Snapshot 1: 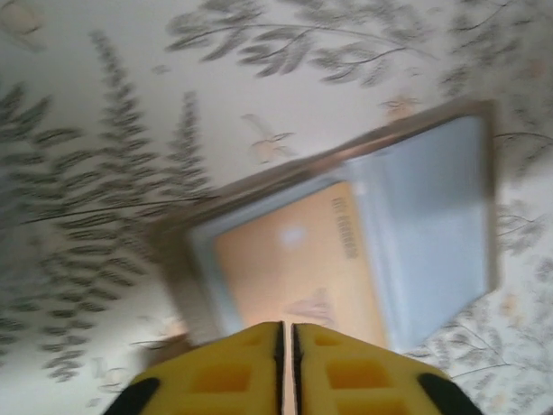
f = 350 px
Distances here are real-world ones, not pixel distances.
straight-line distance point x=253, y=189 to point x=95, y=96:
5.4 cm
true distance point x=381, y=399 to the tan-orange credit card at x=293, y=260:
7.2 cm
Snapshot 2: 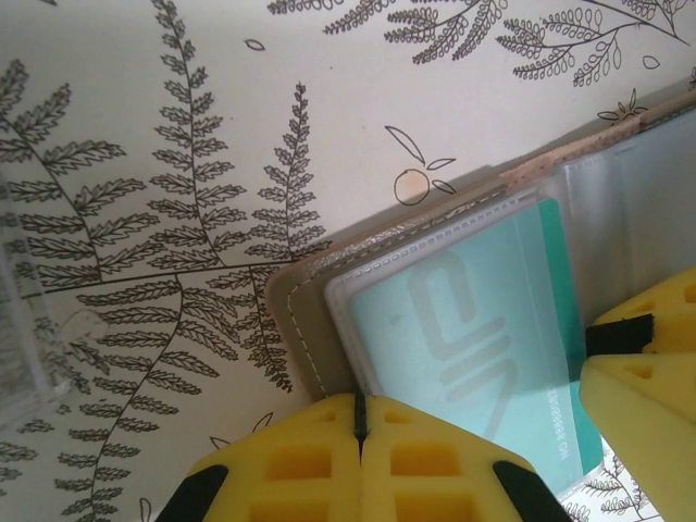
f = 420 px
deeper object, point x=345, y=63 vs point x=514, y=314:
point x=514, y=314
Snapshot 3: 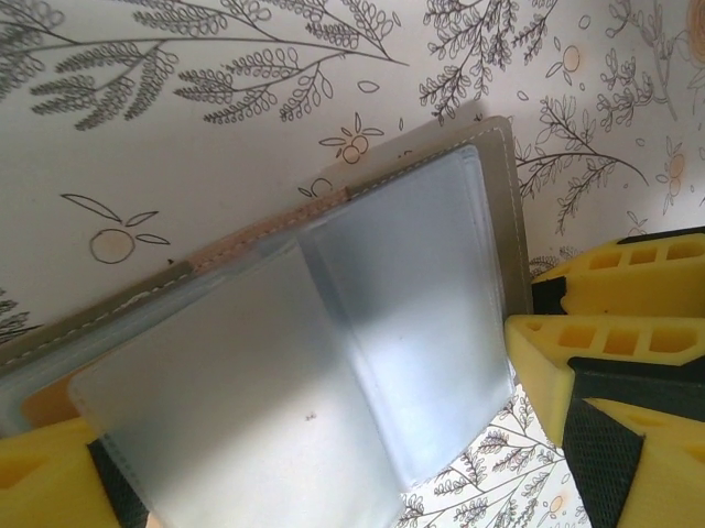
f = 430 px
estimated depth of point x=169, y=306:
9.2 cm
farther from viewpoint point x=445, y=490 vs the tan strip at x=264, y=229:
point x=445, y=490
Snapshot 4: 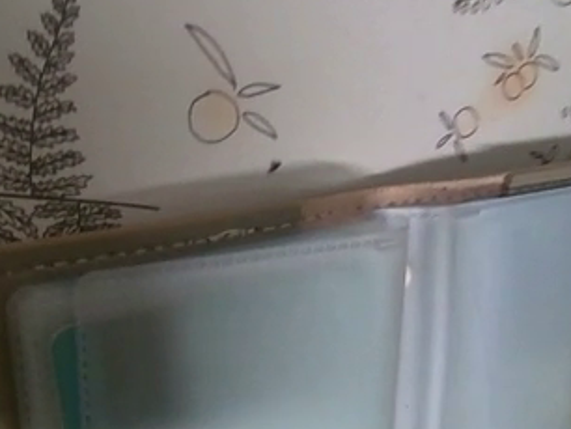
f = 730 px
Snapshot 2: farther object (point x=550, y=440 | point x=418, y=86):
point x=550, y=440
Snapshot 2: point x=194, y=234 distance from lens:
7.6 cm
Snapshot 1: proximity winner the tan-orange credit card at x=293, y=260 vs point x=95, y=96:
point x=95, y=96
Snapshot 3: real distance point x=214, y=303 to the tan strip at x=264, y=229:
2.6 cm
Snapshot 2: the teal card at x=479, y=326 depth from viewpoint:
9.7 cm
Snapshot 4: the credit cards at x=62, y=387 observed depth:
9.9 cm
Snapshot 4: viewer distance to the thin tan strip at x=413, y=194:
13.5 cm
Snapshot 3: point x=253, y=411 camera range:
9.9 cm
